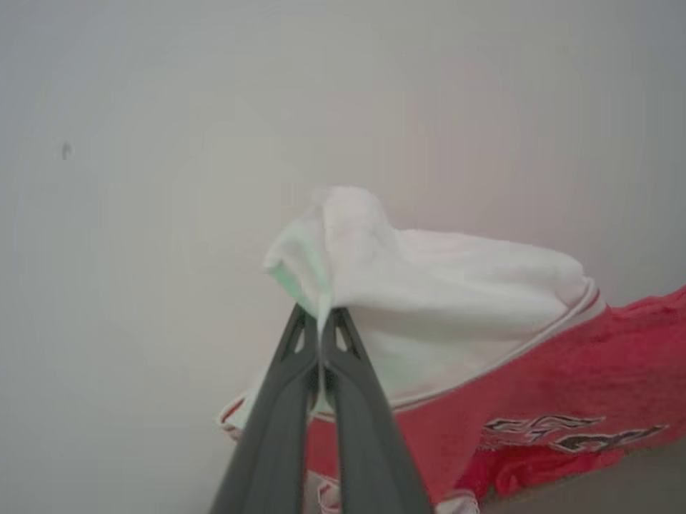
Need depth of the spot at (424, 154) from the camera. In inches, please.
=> 13.1
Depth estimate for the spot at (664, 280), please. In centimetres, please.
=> 41.1
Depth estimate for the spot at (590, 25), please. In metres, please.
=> 0.323
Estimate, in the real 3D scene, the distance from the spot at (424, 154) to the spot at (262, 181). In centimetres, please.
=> 15.4
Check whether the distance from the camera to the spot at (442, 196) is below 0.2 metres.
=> no
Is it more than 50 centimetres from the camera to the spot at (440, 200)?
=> no
